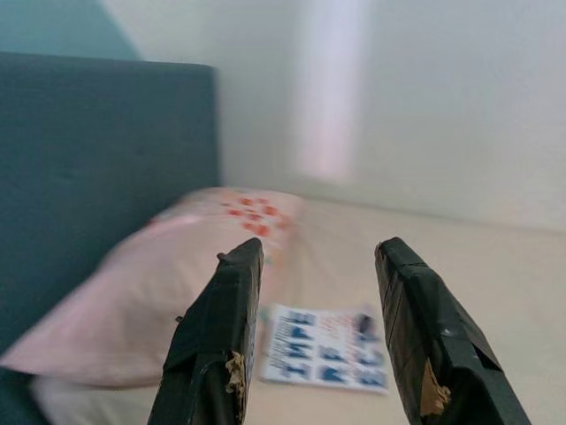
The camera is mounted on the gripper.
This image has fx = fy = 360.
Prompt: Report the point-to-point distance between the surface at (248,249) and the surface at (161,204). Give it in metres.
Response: Approx. 0.925 meters

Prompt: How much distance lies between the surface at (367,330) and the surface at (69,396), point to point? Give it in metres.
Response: Approx. 0.493 meters

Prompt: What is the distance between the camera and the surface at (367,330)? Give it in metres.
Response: Approx. 0.624 meters

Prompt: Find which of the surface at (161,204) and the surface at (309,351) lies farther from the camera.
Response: The surface at (161,204)

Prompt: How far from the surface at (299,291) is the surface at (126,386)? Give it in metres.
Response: Approx. 0.376 meters

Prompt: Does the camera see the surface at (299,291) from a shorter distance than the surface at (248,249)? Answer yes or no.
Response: No

